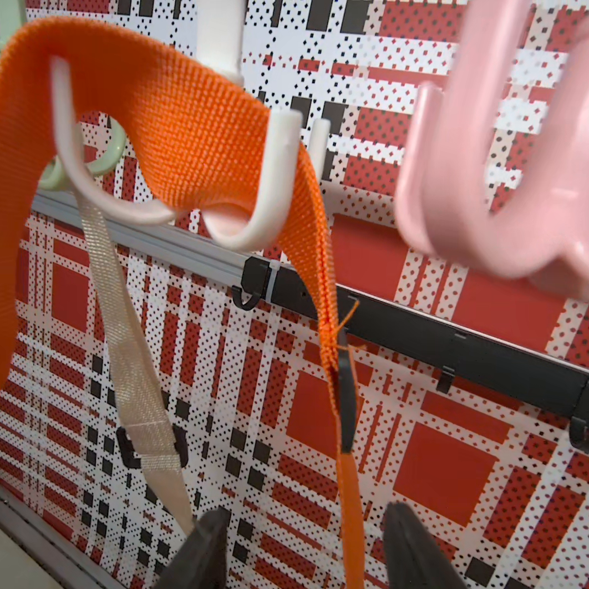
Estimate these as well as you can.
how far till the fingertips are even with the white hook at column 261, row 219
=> The white hook at column 261, row 219 is 3.4 cm ahead.
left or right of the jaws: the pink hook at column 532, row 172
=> Hmm, right.
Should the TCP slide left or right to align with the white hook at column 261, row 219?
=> Left for the white hook at column 261, row 219.
